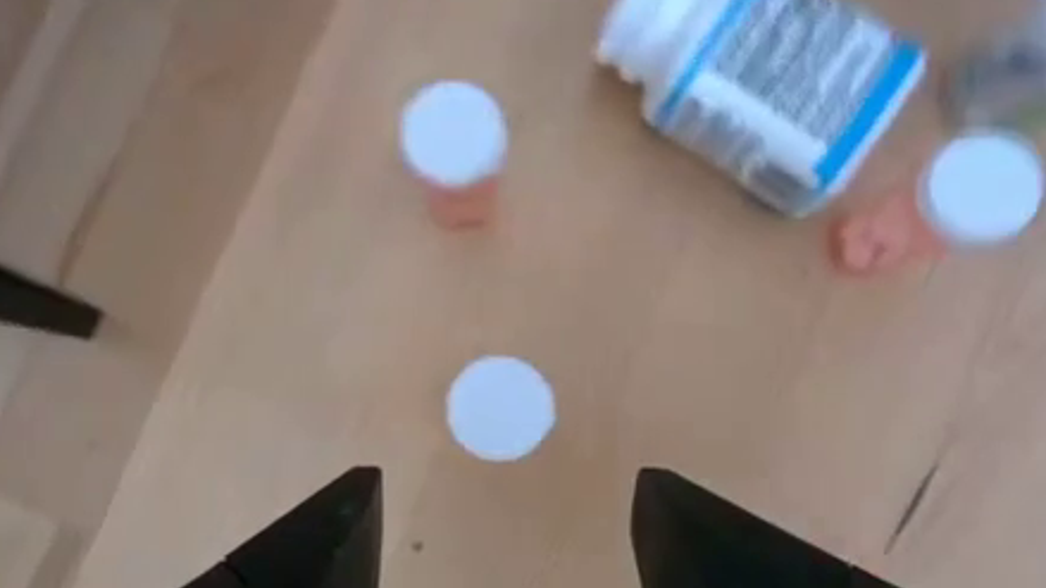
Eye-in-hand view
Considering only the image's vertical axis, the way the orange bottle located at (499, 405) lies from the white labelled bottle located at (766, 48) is down.
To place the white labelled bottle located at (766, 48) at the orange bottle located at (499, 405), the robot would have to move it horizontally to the left in the image.
